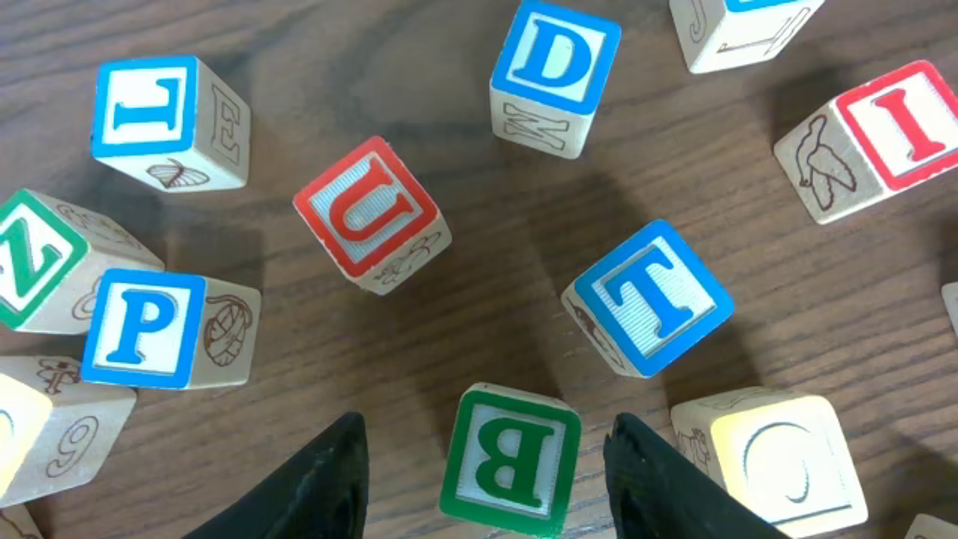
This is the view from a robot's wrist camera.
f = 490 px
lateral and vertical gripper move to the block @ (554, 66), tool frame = Right 0.8 inches and up 2.5 inches.
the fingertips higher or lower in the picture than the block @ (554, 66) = Lower.
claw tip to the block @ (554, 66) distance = 3.8 inches.
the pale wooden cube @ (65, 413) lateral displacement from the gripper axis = Left 4.3 inches.
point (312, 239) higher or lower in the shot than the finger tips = Higher.
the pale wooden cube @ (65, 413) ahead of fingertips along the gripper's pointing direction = 1.0 inches.
